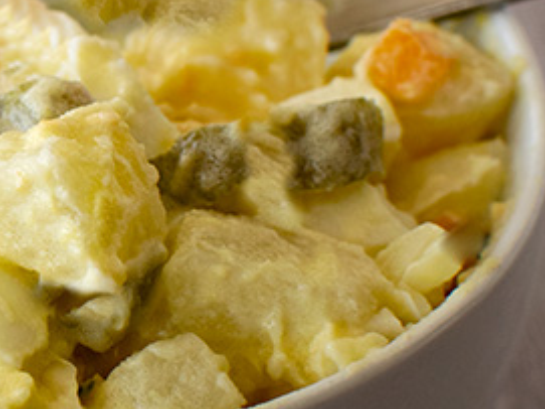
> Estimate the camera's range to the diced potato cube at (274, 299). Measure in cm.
32.6
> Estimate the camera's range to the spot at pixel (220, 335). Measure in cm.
32.6
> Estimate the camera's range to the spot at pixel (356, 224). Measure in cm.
34.6
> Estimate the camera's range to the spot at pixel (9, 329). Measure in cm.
31.8
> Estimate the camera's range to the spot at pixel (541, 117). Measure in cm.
35.8
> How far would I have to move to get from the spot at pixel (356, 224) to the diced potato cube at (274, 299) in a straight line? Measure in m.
0.026
